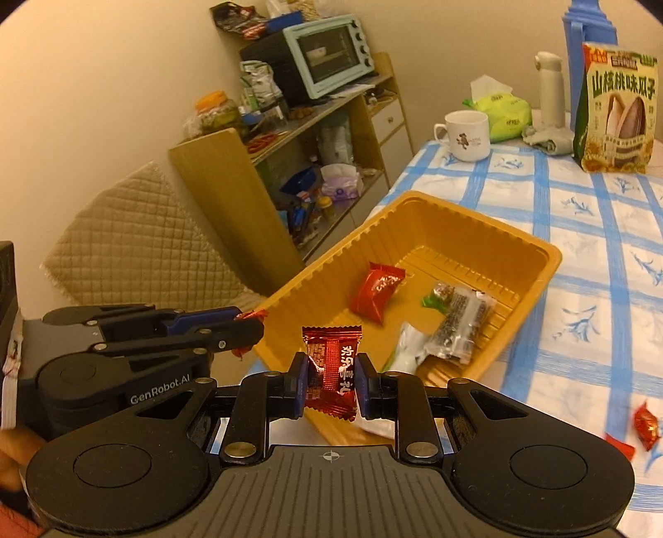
camera range gap the spot at pixel (199, 297) over the spot at pixel (537, 348)	62.6 centimetres
which farther the spot at pixel (338, 220) or the spot at pixel (152, 380)	the spot at pixel (338, 220)
est. distance the spot at pixel (489, 373) to the spot at pixel (529, 303)	7.8 centimetres
the spot at pixel (489, 373) depth (from camera)	25.5 centimetres
lens-to-spot at pixel (519, 264) distance	28.2 centimetres
viewer distance to the spot at pixel (529, 303)	22.0 centimetres
